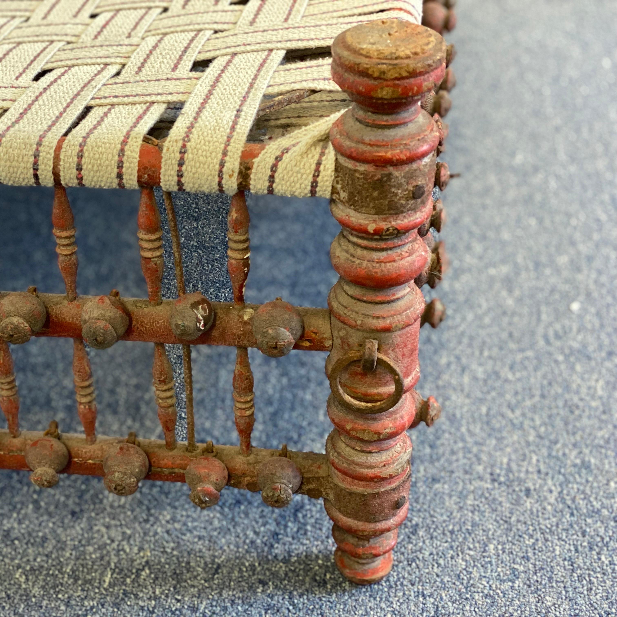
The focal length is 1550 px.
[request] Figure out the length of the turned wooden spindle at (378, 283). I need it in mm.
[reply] Best guess, 343 millimeters.
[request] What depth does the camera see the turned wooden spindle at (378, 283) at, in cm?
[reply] Around 93.4 centimeters.
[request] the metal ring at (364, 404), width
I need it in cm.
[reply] I'd estimate 4.8 centimeters.
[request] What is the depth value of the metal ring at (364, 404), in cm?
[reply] Looks like 98.0 centimeters.
